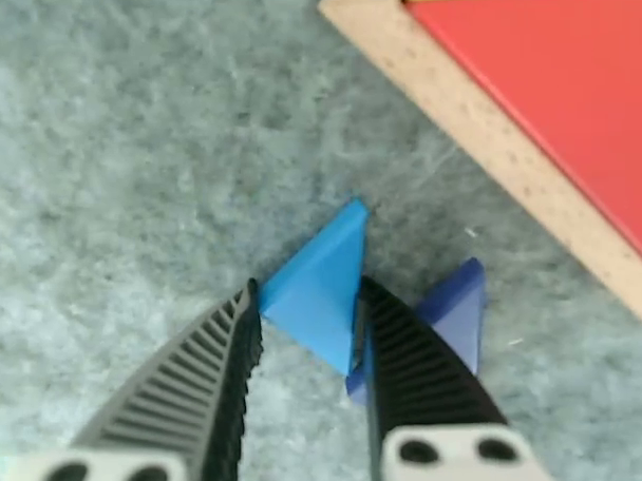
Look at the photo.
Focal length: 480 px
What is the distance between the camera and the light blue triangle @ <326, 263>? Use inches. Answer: Its depth is about 4.3 inches.
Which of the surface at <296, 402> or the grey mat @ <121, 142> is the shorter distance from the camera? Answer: The grey mat @ <121, 142> is nearer.
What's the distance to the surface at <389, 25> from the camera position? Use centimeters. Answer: Close to 8.3 centimeters.
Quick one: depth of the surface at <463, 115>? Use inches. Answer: It's roughly 3.6 inches from the lens.
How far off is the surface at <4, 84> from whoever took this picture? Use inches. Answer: Approximately 3.7 inches.
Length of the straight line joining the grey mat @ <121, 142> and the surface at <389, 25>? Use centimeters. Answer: That's roughly 5.8 centimeters.
